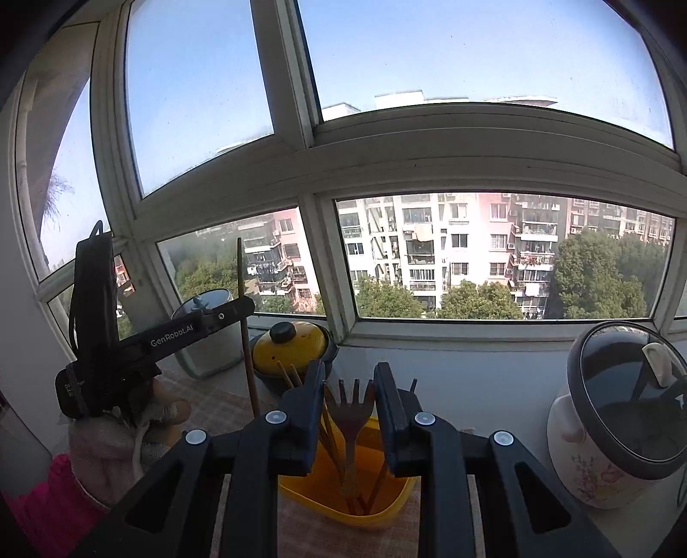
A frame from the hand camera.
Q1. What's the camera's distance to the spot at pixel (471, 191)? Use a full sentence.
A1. The z-distance from the camera to the spot at pixel (471, 191) is 39.5 centimeters.

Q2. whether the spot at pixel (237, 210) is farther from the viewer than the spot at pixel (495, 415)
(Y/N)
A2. Y

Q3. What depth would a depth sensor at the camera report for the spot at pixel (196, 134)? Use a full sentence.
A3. The photo places the spot at pixel (196, 134) at a depth of 46.4 centimeters.

